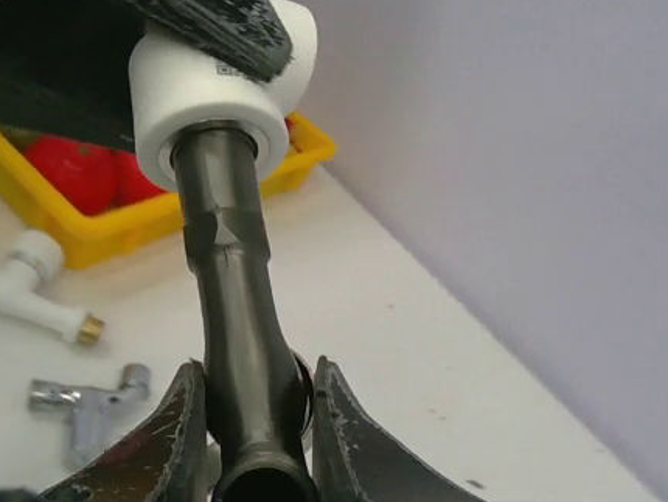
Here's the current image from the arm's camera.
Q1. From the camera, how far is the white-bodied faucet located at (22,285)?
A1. That's 0.413 m.

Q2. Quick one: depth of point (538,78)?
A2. 0.630 m, roughly.

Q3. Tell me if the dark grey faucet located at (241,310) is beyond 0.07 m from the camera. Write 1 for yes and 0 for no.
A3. 1

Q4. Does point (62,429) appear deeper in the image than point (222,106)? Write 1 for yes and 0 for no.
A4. 1

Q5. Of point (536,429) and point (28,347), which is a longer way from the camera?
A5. Point (536,429) is farther.

